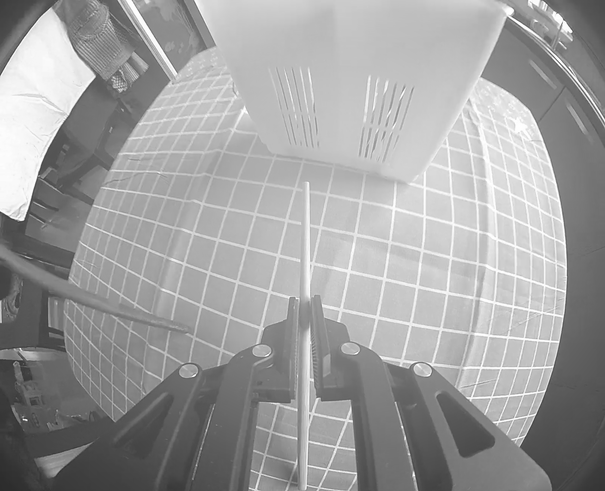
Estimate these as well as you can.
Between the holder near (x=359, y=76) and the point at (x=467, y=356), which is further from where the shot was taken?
point at (x=467, y=356)
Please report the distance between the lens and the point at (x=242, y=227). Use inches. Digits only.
7.1
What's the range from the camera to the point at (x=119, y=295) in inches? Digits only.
7.3
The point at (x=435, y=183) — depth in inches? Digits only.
6.7
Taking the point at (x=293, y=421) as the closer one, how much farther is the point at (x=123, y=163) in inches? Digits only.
3.6
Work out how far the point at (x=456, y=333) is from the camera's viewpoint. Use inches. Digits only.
5.5
